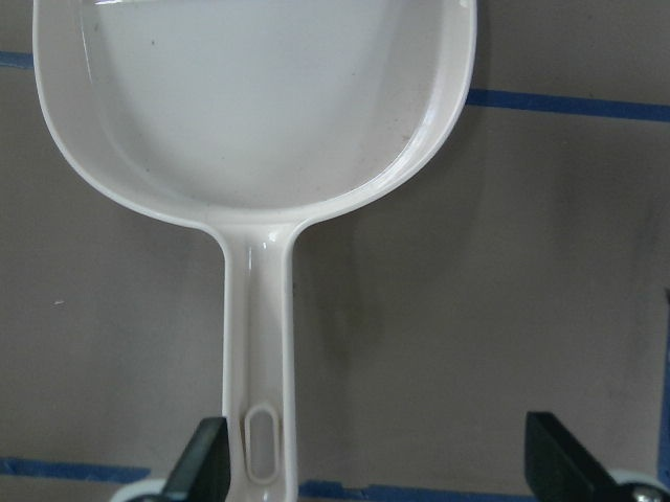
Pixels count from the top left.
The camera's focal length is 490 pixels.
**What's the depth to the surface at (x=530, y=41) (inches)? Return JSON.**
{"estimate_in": 12.0}

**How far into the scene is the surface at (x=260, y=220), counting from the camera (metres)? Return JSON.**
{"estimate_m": 0.268}

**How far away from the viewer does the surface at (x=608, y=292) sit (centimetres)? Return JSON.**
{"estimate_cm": 30.9}

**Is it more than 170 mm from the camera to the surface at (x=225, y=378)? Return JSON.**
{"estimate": true}

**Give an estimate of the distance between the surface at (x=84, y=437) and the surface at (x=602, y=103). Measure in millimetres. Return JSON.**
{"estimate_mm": 394}

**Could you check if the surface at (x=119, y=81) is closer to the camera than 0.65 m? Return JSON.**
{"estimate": true}

